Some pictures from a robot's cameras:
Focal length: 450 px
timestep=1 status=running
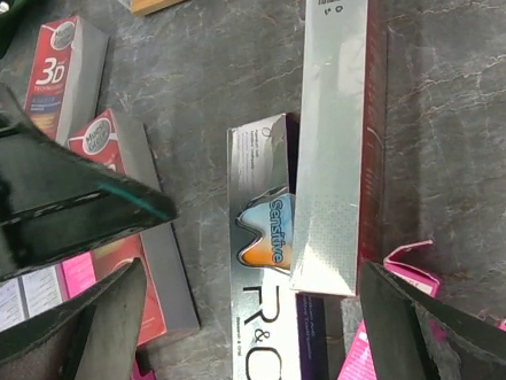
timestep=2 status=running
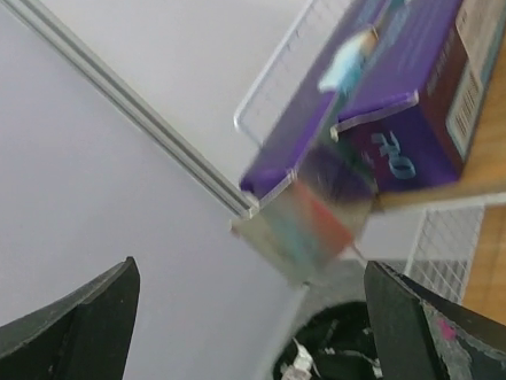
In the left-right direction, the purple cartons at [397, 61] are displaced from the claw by 2.4 inches right.
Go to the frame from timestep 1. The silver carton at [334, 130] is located 5.3 inches from the end effector's fingertips.
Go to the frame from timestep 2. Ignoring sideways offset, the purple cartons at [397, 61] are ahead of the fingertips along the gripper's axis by 3.5 inches.
